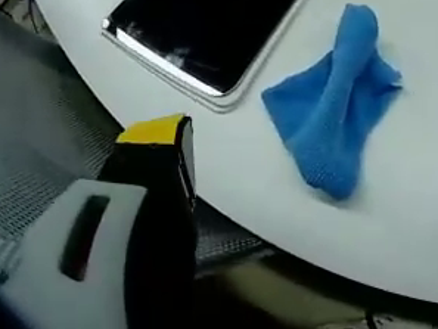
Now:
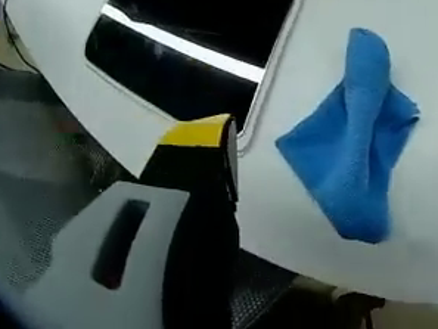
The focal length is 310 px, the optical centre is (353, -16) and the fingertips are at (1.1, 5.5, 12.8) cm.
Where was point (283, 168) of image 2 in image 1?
[264, 119]
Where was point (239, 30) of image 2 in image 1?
[250, 11]
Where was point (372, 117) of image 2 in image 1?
[353, 74]
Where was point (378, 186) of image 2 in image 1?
[352, 145]
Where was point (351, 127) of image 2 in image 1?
[332, 81]
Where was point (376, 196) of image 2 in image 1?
[349, 154]
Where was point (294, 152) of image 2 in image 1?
[277, 105]
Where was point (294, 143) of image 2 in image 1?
[278, 97]
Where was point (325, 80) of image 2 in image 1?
[318, 50]
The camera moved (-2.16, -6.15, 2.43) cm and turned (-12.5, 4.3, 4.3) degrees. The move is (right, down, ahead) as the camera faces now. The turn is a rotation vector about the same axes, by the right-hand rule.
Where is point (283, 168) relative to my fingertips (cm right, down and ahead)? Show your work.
Match in image 1: (264, 119)
Lens distortion: too large to triangulate
Depth by eye ≈ 16.9 cm
Right of the camera ≈ -4.5 cm
Down from the camera ≈ 11.8 cm
From the fingertips = (right, down, depth) - fingertips = (-4.5, 11.8, 16.9) - (1.1, 5.5, 12.8) = (-5.6, 6.3, 4.1) cm
If I closed now, would that point be between the fingertips? no
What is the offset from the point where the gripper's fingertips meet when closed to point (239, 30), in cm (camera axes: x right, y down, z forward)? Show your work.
Match in image 1: (250, 11)
Lens distortion: small
Without the rotation = (250, 11) rotated by (12.5, -4.3, -4.3) degrees = (223, -48)
Shift in y = -48 - 30 = -78 px
Pixels from centre = -48 - (-16) = -32 px
Depth = (focal length * move down - pixels from centre * move ahead) / shift = (310 * (-6.15) - (-32) * 2.43) / (-78) = (-1906.5 - (-77.76)) / (-78) = -1828.74 / (-78) = 23.4 cm
Right of the camera ≈ -9.2 cm
Down from the camera ≈ 3.7 cm
From the fingertips = (right, down, depth) - fingertips = (-9.2, 3.7, 23.4) - (1.1, 5.5, 12.8) = (-10.3, -1.8, 10.6) cm
If I closed now, would that point be between the fingertips? no
